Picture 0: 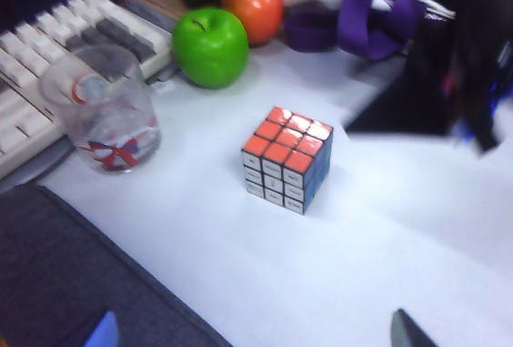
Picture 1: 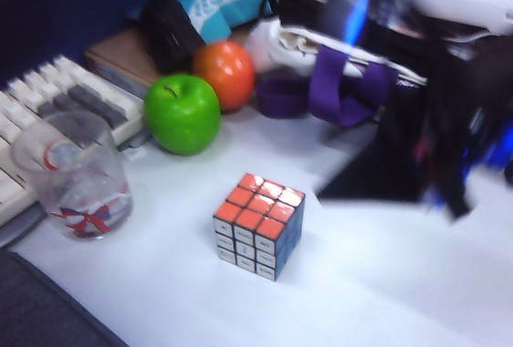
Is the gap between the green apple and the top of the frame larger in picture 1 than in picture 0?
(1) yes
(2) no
(1)
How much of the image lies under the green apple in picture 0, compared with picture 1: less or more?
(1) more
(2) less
(1)
